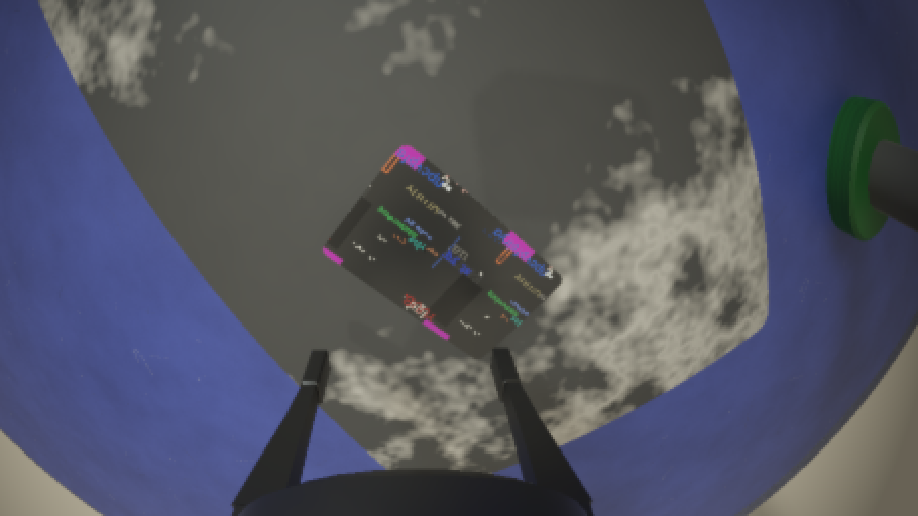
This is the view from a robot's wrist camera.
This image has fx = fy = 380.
The camera depth at the card is 5.8 inches.
To face the spot at pixel (329, 7) head-on, the hand should translate 1.1 inches to the left and 4.9 inches up.
Centering the tool tip on the card calls for a sideways translation of 0.5 inches to the right.
Laterally, the spot at pixel (416, 265) lies away from the gripper tips by 0.1 inches to the right.
